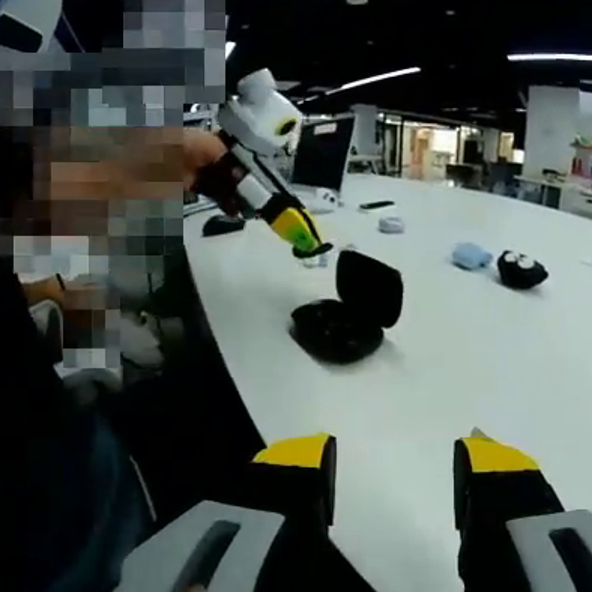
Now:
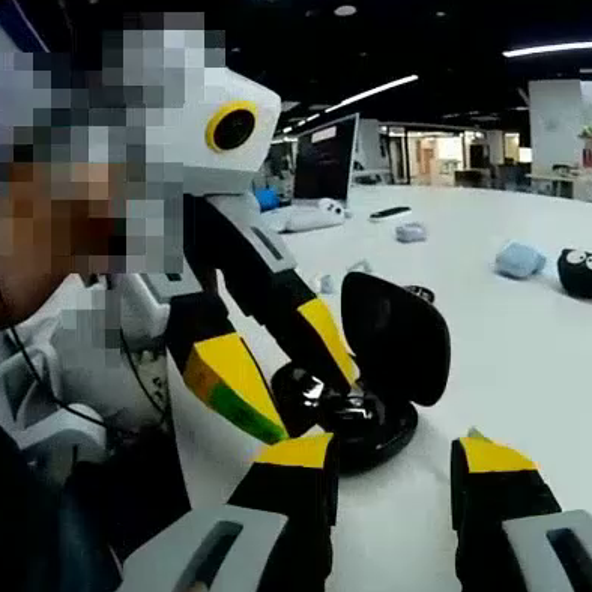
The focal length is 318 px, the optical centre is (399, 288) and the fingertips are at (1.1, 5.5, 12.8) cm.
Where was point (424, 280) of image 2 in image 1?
[396, 264]
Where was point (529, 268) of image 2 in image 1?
[477, 261]
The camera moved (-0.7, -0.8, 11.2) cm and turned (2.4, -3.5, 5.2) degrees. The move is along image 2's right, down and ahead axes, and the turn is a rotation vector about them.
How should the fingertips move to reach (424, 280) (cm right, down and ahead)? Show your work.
In image 1: (396, 264)
Lens distortion: too large to triangulate
Depth ≈ 34.1 cm
Right of the camera = (x − centre x) × depth / focal length = (424 − 399) × 34.1 / 318 = 2.7 cm
Down from the camera = (y − centre y) × depth / focal length = (280 − 288) × 34.1 / 318 = -0.9 cm
Offset = (right, down, depth) − fingertips = (2.7, -0.9, 34.1) − (1.1, 5.5, 12.8) = (1.6, -6.4, 21.3) cm
Would closing now pinch that exact spot? no
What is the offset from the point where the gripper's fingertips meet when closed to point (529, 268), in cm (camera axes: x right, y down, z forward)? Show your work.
In image 1: (477, 261)
Lens distortion: too large to triangulate
Depth ≈ 32.3 cm
Right of the camera ≈ 14.0 cm
Down from the camera ≈ -2.2 cm
Offset = (right, down, depth) − fingertips = (14.0, -2.2, 32.3) − (1.1, 5.5, 12.8) = (12.9, -7.7, 19.5) cm
Would closing now pinch that exact spot? no
